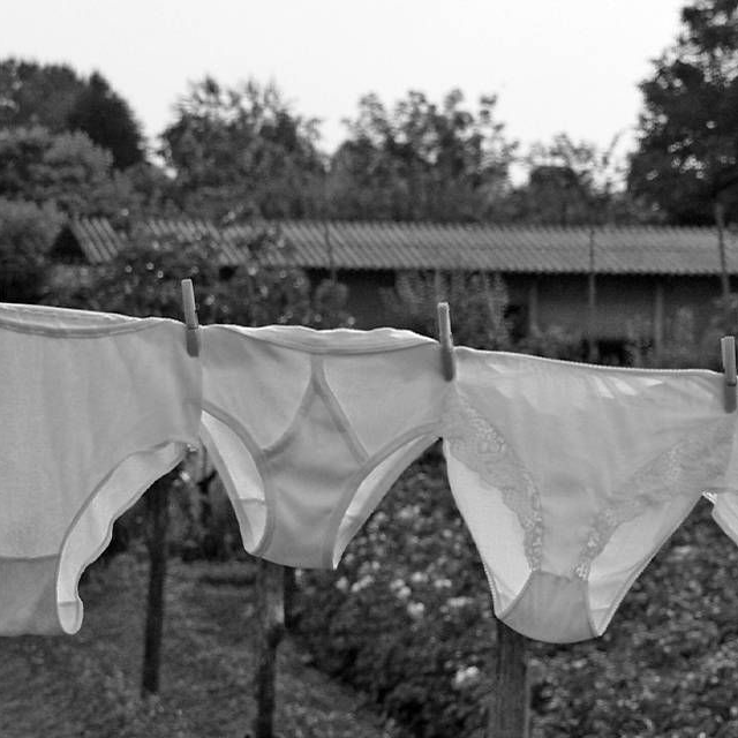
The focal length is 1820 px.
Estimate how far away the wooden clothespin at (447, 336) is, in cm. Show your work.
Edge pixels: (441, 301), (450, 381)
Physical size ≈ 19.6 cm
Apparent size = sqrt((450 - 441)^2 + (381 - 301)^2) = 81 px
Distance from the camera = focal length * physical size / apparent size = 1820 * 19.6 / 81 = 440.4 cm
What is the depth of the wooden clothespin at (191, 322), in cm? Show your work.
Edge pixels: (185, 278), (194, 357)
Physical size ≈ 18.6 cm
Apparent size = sqrt((194 - 185)^2 + (357 - 278)^2) = 80 px
Distance from the camera = focal length * physical size / apparent size = 1820 * 18.6 / 80 = 423.1 cm
